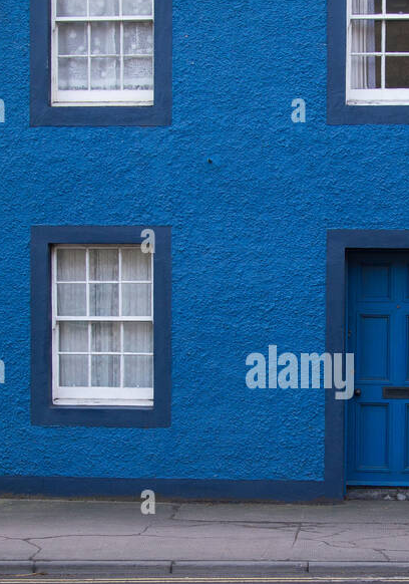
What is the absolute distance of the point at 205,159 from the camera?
14.4m

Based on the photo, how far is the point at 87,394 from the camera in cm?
1479

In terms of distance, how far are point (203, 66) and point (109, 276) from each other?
251 cm

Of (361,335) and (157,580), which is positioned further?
(361,335)

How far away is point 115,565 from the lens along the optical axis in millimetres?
11192

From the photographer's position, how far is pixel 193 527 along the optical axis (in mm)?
12815

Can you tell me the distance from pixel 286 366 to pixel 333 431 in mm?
878

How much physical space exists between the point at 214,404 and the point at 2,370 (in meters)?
2.40

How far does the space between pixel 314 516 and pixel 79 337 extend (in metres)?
3.45

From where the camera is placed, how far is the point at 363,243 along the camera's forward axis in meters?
14.1

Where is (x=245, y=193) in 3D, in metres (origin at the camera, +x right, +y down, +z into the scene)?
(0.45, -1.06, 14.34)

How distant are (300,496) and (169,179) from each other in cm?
374

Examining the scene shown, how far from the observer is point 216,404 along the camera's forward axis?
14321 mm

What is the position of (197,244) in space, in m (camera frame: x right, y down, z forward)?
(-0.07, -0.51, 14.40)

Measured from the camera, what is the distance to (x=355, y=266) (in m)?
14.4

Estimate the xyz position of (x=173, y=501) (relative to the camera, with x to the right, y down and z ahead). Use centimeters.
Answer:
(-34, 231, 1440)

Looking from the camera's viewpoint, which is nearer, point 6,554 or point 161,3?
point 6,554

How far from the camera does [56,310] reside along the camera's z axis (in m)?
14.9

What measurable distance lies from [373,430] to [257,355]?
1.54m

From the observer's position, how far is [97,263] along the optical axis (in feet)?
48.7
